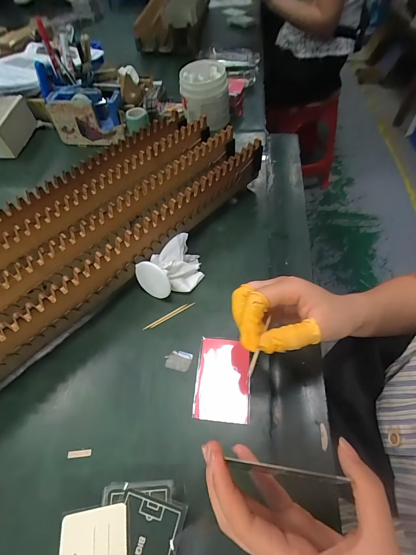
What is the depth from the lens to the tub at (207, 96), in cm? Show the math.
Edge pixels: (207, 59), (211, 133)
True size across the view ≈ 15.7 cm
Size in pixels = √((211 - 207)² + (133 - 59)²) = 74 px
Focal length ≈ 290 px
Depth = focal length × true size / size in pixels = 290 × 15.7 / 74 = 61.5 cm
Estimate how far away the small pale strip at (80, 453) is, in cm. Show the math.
Edge pixels: (67, 455), (91, 452)
True size across the view ≈ 2.4 cm
Size in pixels = √((91 - 67)² + (455 - 452)²) = 24 px
Depth = focal length × true size / size in pixels = 290 × 2.4 / 24 = 29.0 cm
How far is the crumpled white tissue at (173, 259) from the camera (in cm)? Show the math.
Edge pixels: (166, 243), (197, 285)
True size across the view ≈ 6.9 cm
Size in pixels = √((197 - 166)² + (285 - 243)²) = 52 px
Depth = focal length × true size / size in pixels = 290 × 6.9 / 52 = 38.5 cm
